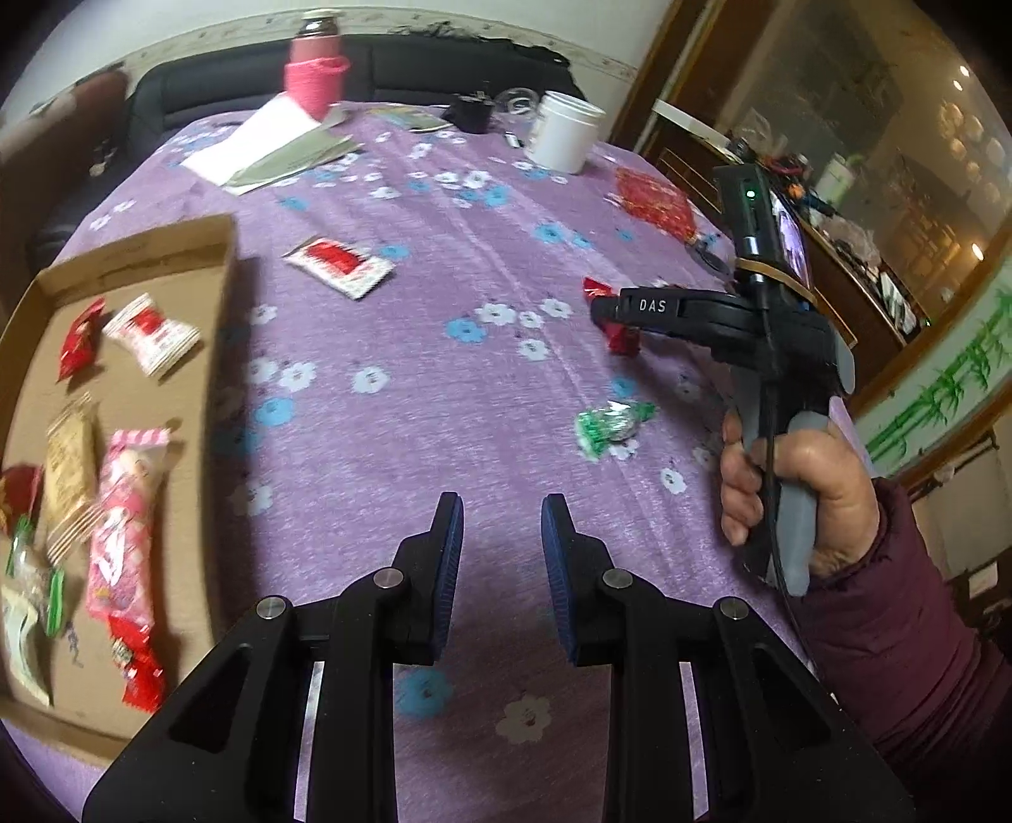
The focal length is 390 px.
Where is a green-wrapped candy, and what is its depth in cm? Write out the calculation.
Position in the image: (611, 428)
Endpoints: (604, 405), (626, 441)
Size in pixels = sqrt((626 - 604)**2 + (441 - 405)**2) = 42 px
Physical size ~ 2.5 cm
Distance = focal length * physical size / size in pixels = 390 * 2.5 / 42 = 23.2 cm
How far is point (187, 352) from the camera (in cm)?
16.9
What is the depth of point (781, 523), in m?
0.148
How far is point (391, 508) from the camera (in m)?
0.166
